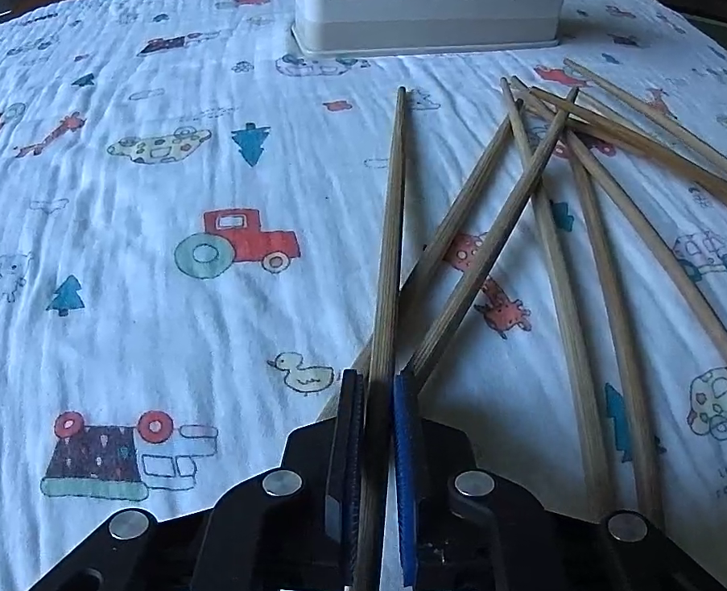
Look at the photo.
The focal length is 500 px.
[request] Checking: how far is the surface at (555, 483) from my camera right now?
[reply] 129 millimetres
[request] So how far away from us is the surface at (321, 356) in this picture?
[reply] 153 millimetres
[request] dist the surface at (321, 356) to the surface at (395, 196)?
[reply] 74 millimetres
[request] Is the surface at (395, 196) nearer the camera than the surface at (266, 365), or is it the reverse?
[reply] the surface at (266, 365)
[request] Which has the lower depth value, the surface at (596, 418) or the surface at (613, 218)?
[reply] the surface at (596, 418)
